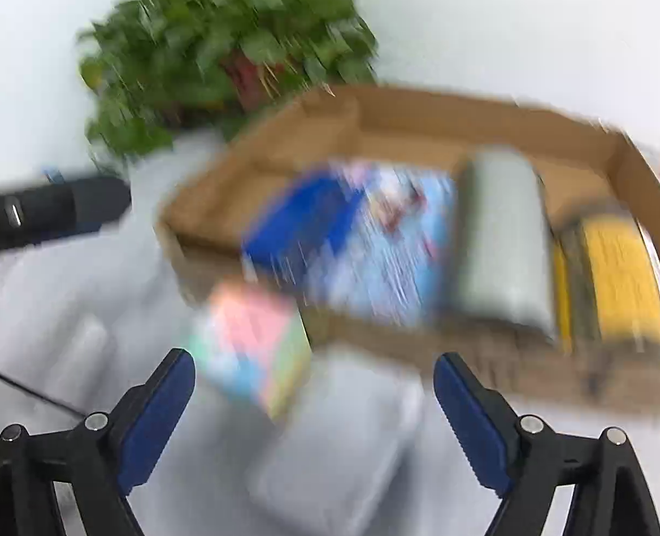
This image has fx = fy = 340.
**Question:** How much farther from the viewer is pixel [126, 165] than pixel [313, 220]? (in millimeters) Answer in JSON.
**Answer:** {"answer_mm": 281}

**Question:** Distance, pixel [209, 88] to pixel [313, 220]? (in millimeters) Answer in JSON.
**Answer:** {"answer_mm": 402}

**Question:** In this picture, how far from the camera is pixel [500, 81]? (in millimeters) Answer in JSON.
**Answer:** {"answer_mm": 531}

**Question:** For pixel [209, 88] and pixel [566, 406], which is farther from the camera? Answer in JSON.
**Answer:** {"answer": "pixel [209, 88]"}

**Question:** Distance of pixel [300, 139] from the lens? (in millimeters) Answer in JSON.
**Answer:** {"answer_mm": 371}

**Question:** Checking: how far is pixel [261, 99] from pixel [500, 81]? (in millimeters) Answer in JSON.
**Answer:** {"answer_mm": 470}

